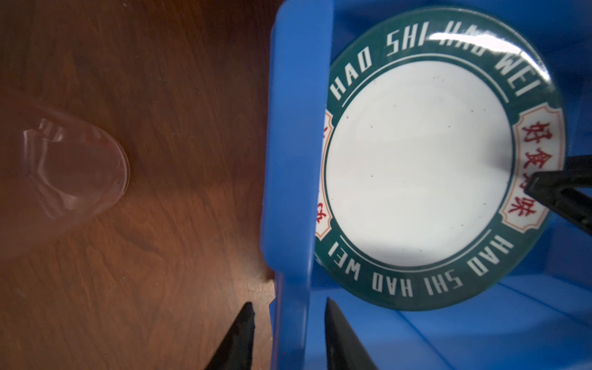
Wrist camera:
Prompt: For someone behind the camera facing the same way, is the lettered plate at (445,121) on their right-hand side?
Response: yes

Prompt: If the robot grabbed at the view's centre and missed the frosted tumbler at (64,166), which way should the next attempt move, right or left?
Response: left

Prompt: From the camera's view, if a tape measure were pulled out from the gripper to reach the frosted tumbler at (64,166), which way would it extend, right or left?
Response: left

